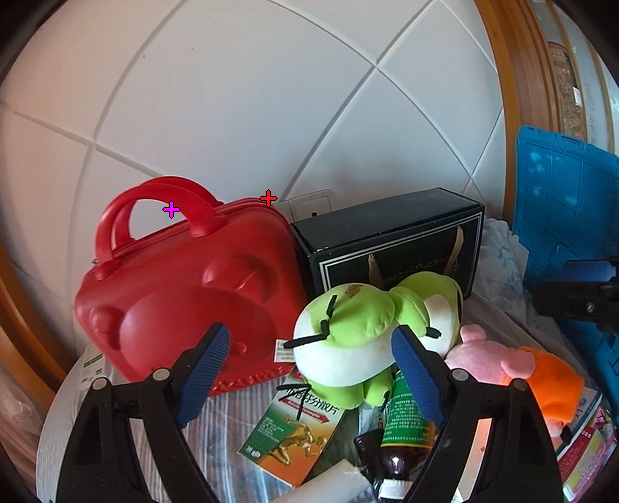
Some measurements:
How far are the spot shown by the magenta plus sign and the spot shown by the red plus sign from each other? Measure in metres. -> 0.193 m
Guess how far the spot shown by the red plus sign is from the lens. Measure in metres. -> 0.442 m
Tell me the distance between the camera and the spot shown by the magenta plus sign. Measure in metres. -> 0.396 m
